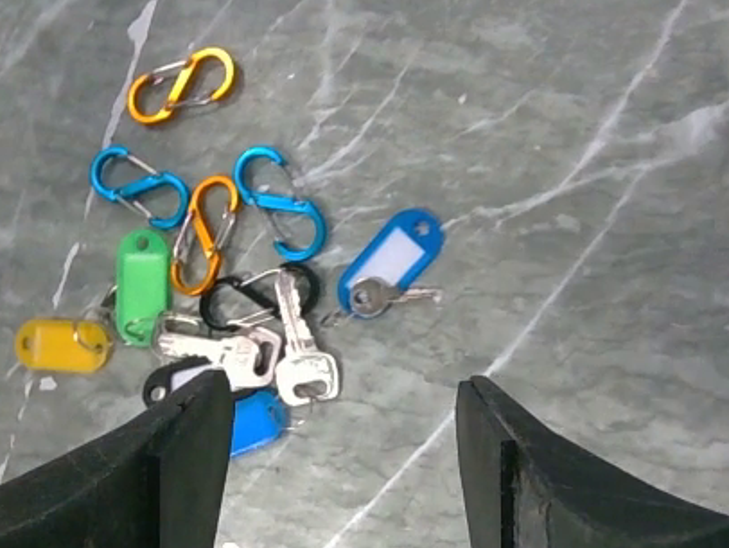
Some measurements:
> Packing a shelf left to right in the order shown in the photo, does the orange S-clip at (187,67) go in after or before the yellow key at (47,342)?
After
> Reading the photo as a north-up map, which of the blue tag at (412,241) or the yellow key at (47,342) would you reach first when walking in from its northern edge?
The blue tag
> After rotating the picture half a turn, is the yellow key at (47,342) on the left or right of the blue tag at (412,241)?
Right
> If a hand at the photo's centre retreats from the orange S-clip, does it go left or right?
Right
